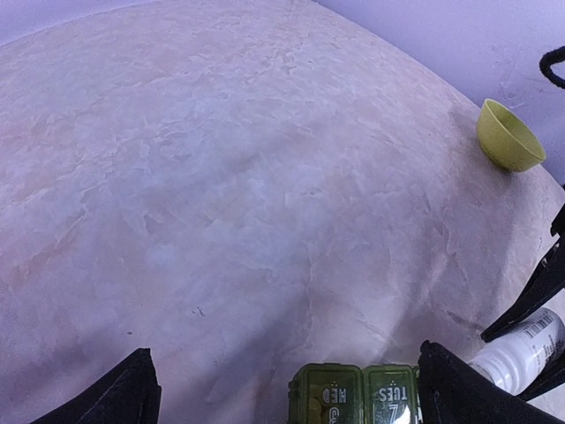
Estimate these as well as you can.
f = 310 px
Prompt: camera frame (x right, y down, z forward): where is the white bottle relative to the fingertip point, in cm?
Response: (10.1, 1.3, 0.6)

